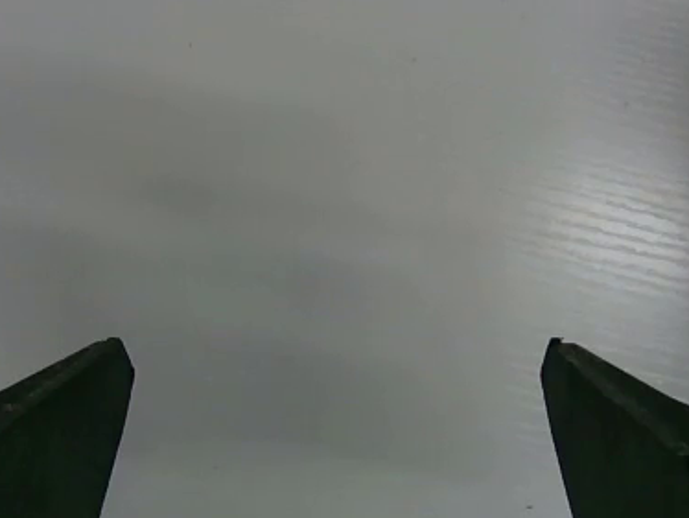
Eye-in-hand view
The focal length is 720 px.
What distance is point (443, 52) from the camera at? I need it in m.
Answer:
The distance from the camera to point (443, 52) is 0.240 m.
Guess how far point (441, 135) is from the lens. I need it in m.
Answer:
Seen from the camera, point (441, 135) lies at a depth of 0.242 m.
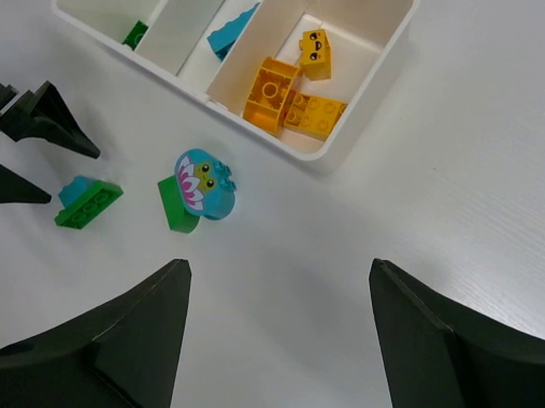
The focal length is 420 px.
What distance is point (180, 46) from the camera at? I need it in m.
Answer:
The distance from the camera to point (180, 46) is 0.420 m.
Guess how far point (520, 210) is from the lens. I need it in m.
Answer:
Seen from the camera, point (520, 210) lies at a depth of 0.320 m.
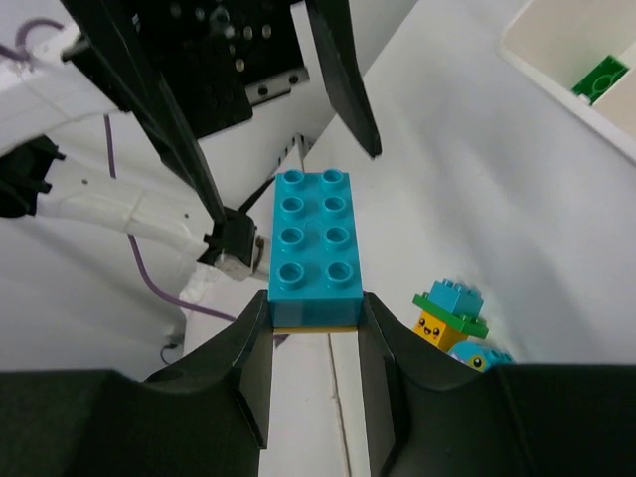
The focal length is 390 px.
What distance is point (376, 205) from the camera at? I need it in m.
Answer:
The distance from the camera to point (376, 205) is 0.514 m.
Guess how far point (79, 360) is from the lens. I need it in m.
Answer:
Seen from the camera, point (79, 360) lies at a depth of 1.393 m.
